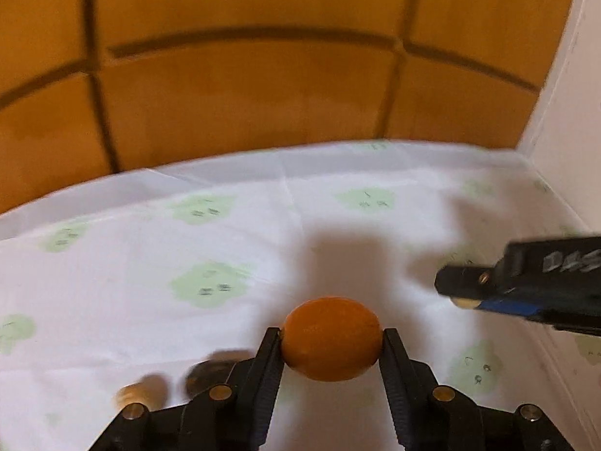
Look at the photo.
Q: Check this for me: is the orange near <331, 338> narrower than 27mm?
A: no
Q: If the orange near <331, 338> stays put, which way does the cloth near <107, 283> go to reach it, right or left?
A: right
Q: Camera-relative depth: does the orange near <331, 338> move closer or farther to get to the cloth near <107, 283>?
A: farther
